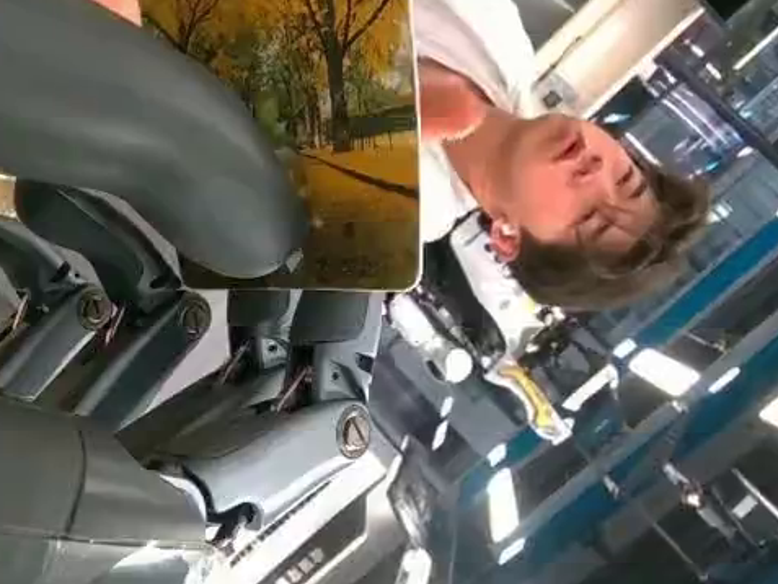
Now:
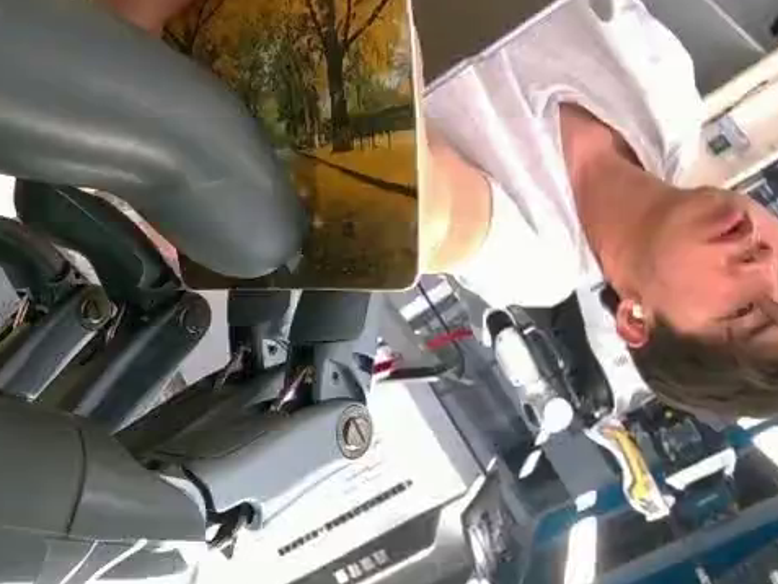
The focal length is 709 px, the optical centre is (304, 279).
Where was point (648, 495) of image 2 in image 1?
[550, 421]
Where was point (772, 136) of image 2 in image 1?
[593, 85]
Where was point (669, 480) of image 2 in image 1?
[565, 404]
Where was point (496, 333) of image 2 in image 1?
[389, 300]
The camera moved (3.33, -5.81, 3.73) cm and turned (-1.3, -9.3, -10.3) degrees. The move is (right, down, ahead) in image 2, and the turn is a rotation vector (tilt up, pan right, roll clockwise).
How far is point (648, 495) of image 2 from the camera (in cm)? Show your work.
Match in image 1: (550, 421)
Lens distortion: small
Without the rotation = (550, 421) rotated by (1.3, 9.3, 10.3) degrees = (655, 469)
Parallax in y = 469 - 495 = -26 px
Pixels from centre = 469 - 279 = 190 px
Depth = (focal length * move down - pixels from centre * move ahead) / parallax = (709 * (-5.81) - 190 * 3.73) / (-26) = (-4119.29 - 708.7) / (-26) = -4827.99 / (-26) = 185.7 cm
